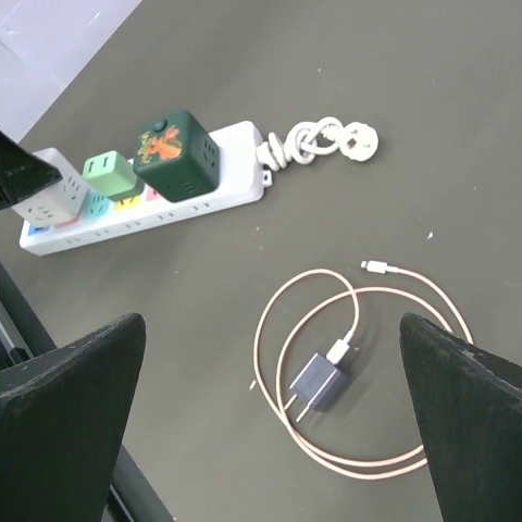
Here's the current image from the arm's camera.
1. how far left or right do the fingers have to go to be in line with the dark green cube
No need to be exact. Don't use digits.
left nine centimetres
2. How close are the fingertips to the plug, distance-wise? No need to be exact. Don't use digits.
seventeen centimetres
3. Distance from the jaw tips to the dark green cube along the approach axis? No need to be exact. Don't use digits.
twenty-three centimetres
